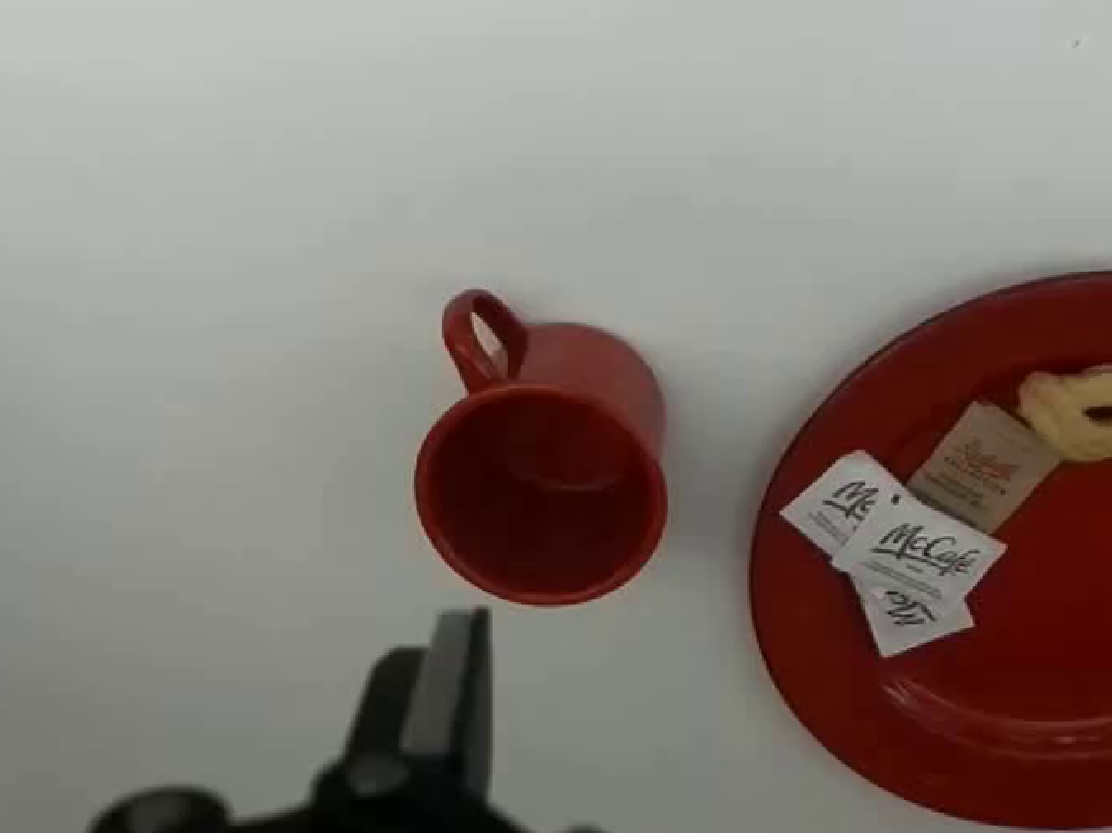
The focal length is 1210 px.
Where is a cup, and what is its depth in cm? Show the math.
Position in the image: (540, 487)
Edges: (520, 603), (571, 324)
Size in the image = sqrt((571 - 520)^2 + (603 - 324)^2) = 284 px
Real size ≈ 11.0 cm
Distance from the camera = focal length * real size / size in the image = 1210 * 11.0 / 284 = 46.9 cm
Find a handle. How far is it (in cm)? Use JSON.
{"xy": [474, 302], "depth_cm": 44.6}
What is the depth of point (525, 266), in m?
0.476
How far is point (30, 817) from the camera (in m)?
0.665
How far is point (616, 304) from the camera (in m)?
0.479
